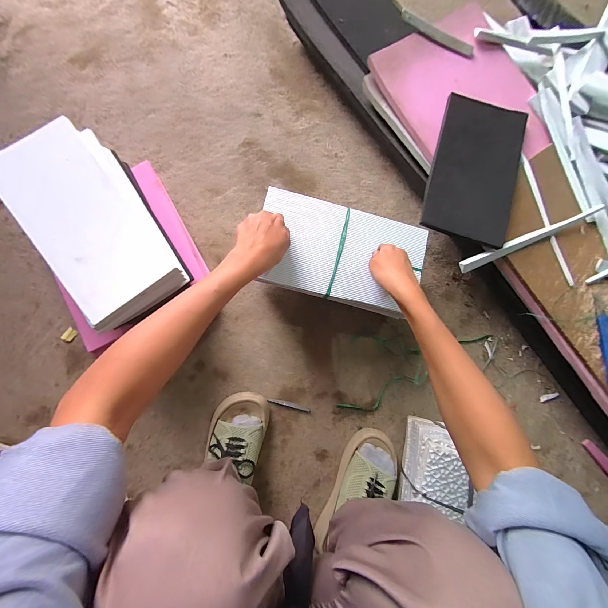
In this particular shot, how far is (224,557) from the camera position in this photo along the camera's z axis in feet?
0.526

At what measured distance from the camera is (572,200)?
493 millimetres

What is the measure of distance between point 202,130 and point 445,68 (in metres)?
0.523

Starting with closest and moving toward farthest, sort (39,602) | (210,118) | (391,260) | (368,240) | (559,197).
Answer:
1. (39,602)
2. (391,260)
3. (368,240)
4. (559,197)
5. (210,118)

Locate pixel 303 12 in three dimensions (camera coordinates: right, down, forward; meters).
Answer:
(-0.001, -0.601, 0.532)

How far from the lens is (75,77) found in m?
0.572

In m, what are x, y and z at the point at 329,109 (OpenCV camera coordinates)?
(0.058, -0.445, 0.589)

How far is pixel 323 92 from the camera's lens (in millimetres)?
592

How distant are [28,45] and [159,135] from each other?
36.2 cm

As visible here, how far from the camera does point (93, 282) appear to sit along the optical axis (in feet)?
1.194

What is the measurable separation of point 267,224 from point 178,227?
268 mm

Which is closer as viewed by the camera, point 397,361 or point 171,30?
point 397,361

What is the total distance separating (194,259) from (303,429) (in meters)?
0.402

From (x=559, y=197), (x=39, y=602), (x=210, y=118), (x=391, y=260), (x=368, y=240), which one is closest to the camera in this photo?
(x=39, y=602)

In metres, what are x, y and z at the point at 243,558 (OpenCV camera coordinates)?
(-0.039, 0.165, 0.167)

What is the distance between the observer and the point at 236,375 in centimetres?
53.2

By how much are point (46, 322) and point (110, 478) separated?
1.725 feet

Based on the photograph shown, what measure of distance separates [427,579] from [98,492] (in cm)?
23.1

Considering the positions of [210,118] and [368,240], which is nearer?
[368,240]

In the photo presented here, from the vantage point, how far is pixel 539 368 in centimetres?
55.6

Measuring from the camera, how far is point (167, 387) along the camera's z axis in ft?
1.693

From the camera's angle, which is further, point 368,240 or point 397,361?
point 397,361

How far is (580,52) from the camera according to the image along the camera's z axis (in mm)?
523
